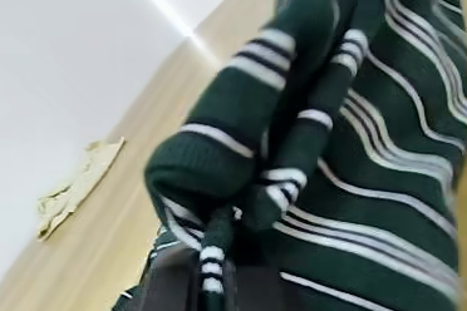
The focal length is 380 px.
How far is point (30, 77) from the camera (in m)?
0.755
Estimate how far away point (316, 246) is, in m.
0.101
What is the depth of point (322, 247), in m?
0.100
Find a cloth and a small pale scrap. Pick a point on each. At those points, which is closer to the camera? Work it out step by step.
Cloth: pixel (340, 186), depth ≈ 10.9 cm
Small pale scrap: pixel (67, 196), depth ≈ 71.3 cm
Comparison: 10.9 < 71.3
Closer to the camera: cloth
